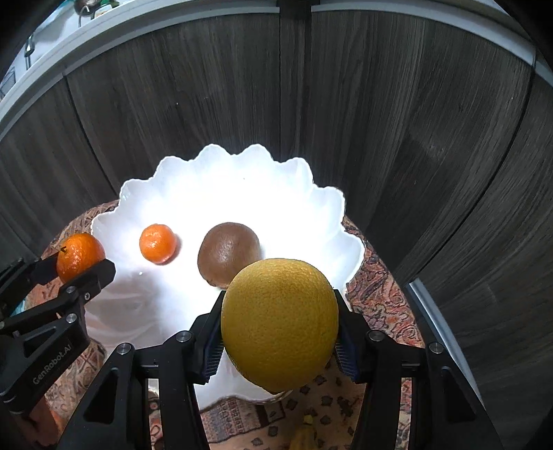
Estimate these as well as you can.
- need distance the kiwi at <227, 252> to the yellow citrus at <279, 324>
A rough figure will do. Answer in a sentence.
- Going straight from the kiwi at <227, 252> to the yellow citrus at <279, 324> covers 12 cm.
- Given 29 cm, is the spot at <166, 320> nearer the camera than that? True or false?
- True
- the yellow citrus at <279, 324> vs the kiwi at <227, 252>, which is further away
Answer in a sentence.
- Looking at the yellow citrus at <279, 324> and the kiwi at <227, 252>, the one further back is the kiwi.
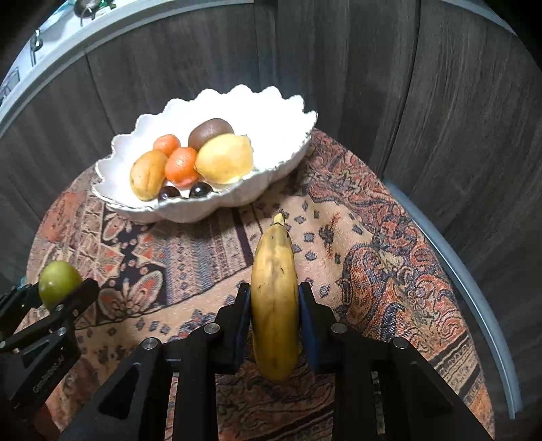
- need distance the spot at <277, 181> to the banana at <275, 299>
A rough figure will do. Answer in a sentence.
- Going straight from the spot at <277, 181> to the banana at <275, 299> covers 16 cm.
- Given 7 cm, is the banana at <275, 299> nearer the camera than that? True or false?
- False
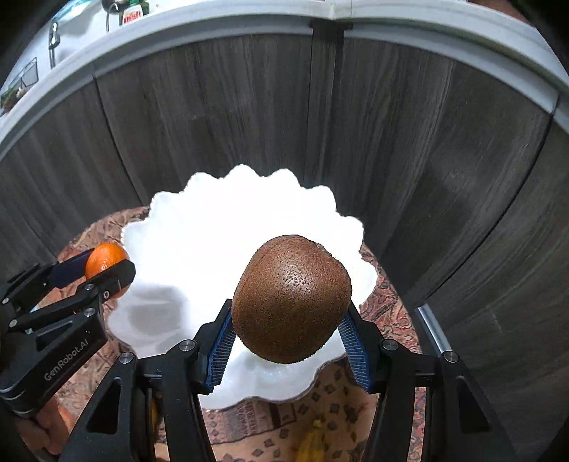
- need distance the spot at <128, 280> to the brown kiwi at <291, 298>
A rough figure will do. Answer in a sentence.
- Going straight from the spot at <128, 280> to the brown kiwi at <291, 298> covers 13 cm.
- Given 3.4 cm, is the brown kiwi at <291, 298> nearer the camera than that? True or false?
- False
